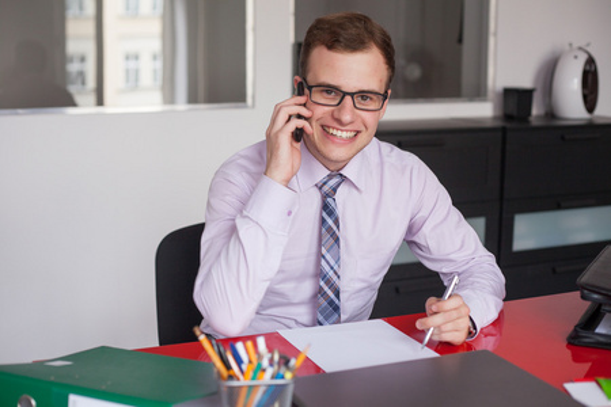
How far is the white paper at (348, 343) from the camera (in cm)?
148.1
